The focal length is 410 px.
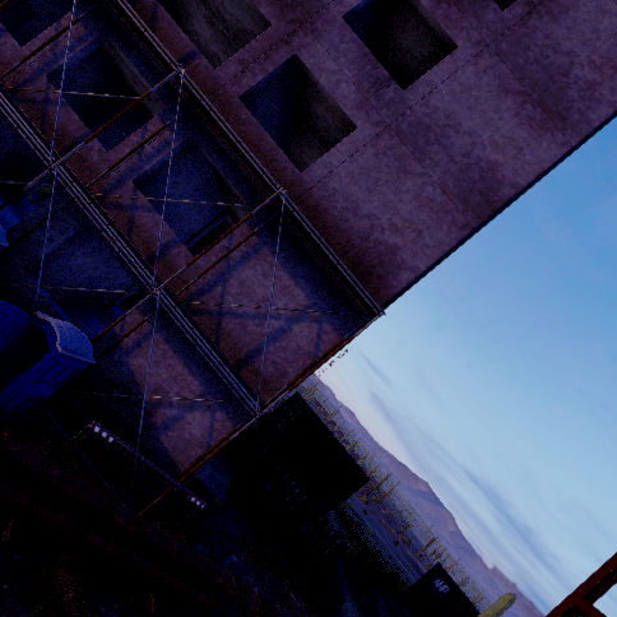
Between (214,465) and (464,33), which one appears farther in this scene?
(214,465)

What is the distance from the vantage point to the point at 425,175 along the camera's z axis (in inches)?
501

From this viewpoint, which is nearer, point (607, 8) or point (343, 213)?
point (343, 213)

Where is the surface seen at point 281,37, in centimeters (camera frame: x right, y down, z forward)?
(-86, -805, 1281)

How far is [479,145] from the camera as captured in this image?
42.5 feet

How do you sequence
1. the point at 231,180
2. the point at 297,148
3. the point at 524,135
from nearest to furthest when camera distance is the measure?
the point at 231,180 < the point at 524,135 < the point at 297,148

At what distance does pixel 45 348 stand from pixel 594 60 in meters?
17.7

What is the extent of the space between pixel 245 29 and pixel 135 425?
14348mm

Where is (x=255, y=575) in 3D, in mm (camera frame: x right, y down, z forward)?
(-1888, 9506, 13746)

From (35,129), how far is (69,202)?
217 cm

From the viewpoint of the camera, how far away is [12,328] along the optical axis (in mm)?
8171

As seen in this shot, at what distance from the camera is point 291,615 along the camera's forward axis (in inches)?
543

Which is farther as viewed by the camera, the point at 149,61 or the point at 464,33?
the point at 464,33

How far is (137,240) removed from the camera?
38.6 feet

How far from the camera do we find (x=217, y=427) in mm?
11366

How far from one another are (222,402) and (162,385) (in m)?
1.81

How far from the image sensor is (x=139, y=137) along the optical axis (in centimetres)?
1211

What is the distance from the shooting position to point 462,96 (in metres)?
13.1

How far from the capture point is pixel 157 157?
12087 millimetres

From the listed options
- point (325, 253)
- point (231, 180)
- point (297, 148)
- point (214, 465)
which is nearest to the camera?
point (325, 253)

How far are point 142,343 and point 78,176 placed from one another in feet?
17.1

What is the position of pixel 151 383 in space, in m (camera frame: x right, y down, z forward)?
(-4.53, 2.16, 11.34)

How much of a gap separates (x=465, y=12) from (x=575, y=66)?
3.74 meters
